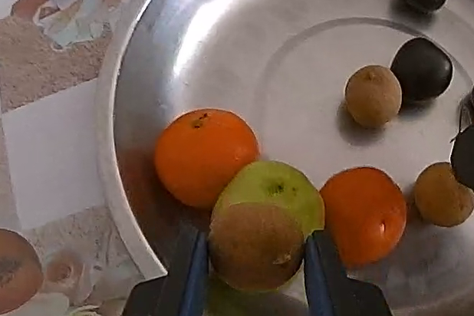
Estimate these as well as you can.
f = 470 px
Please say whether the small brown kiwi seen at (372, 92) appears left or right of the steel bowl seen at (261, 19) in the photo.
right
Someone wants to drag the green apple seen at (265, 182) to the small brown kiwi seen at (372, 92). Do they drag it right or left in the picture?
right
would the steel bowl seen at (261, 19) travel farther from the camera or closer to it on its way to the green apple seen at (265, 182)?
closer
To be placed on the steel bowl seen at (261, 19), does the small brown kiwi seen at (372, 92) have to go down or up in the frame?
up
Considering only the image's vertical axis, to reach the green apple seen at (265, 182), which way does the steel bowl seen at (261, 19) need to move?
down
Does the small brown kiwi seen at (372, 92) measure more than 10 mm in width?
yes
